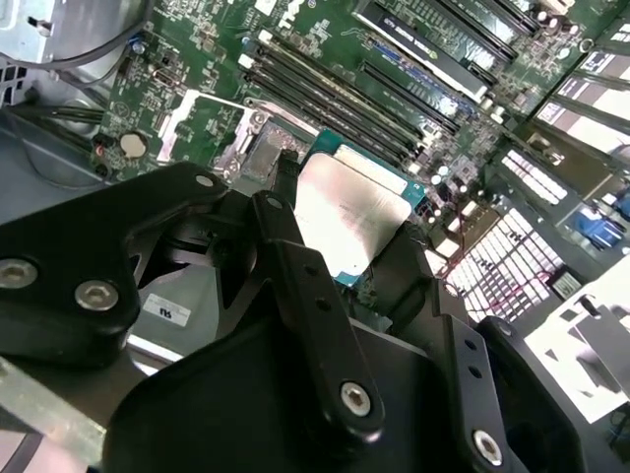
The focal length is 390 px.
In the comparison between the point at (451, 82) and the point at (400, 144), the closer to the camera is the point at (451, 82).
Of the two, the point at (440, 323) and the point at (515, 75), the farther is the point at (515, 75).
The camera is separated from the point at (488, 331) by 10.9 centimetres.
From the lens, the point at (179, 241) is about 10.0 centimetres away.
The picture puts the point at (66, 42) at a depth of 29.5 centimetres.
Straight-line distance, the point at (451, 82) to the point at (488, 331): 16.6 centimetres.
